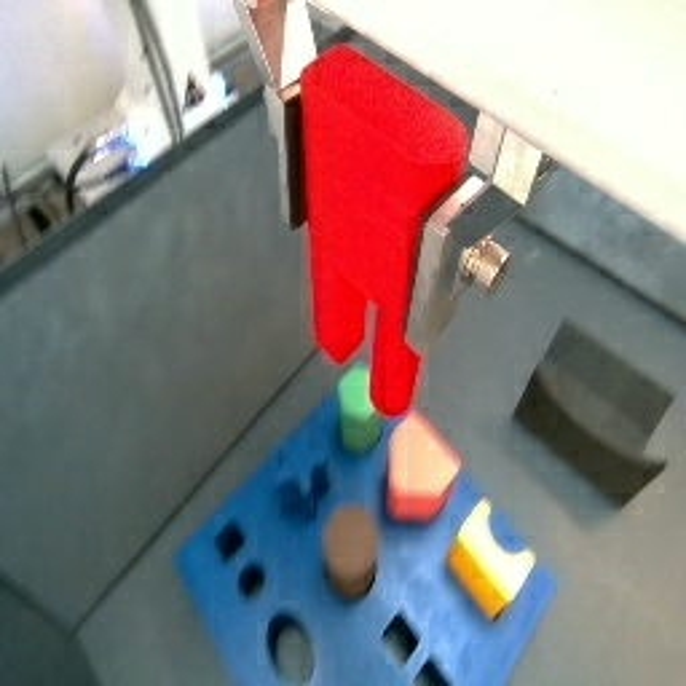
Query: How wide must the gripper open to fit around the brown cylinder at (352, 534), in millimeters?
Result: About 37 mm
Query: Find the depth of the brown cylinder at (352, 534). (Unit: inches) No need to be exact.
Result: About 12 in
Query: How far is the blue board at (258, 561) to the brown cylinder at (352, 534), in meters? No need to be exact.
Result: About 0.09 m
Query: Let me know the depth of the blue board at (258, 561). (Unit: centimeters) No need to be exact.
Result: About 35 cm
